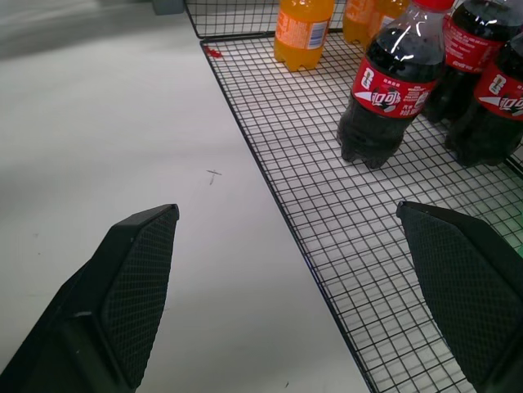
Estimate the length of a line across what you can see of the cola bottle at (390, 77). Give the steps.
Actual size ≈ 5.8 cm
Opposite edges: (360, 66), (430, 92)
Size in pixels = √((430 − 360)² + (92 − 66)²) = 75 px
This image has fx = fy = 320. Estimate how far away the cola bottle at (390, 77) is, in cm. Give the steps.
Depth = focal length × actual size / size in pixels = 320 × 5.8 / 75 = 24.7 cm
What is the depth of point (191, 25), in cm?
44.0
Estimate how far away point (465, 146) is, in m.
0.31
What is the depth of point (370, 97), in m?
0.26
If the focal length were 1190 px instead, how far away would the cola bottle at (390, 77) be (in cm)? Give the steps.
Depth = focal length × actual size / size in pixels = 1190 × 5.8 / 75 = 92.0 cm
